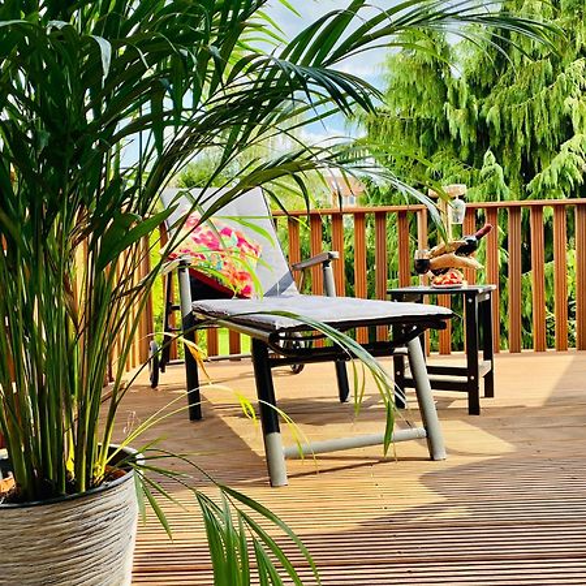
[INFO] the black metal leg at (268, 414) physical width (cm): 5
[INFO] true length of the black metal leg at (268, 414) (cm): 44
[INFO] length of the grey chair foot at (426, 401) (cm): 38
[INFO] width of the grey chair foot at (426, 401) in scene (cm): 5
